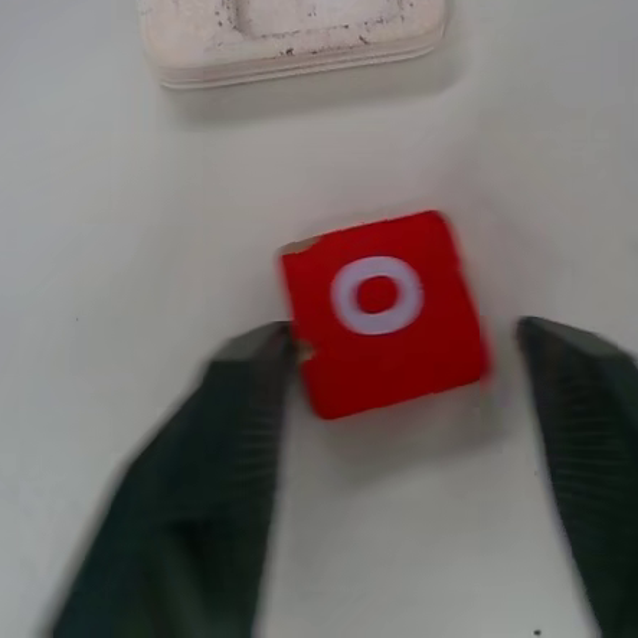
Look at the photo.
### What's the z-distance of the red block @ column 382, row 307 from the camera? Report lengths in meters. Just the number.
0.097

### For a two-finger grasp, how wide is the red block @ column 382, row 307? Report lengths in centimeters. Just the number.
3.0

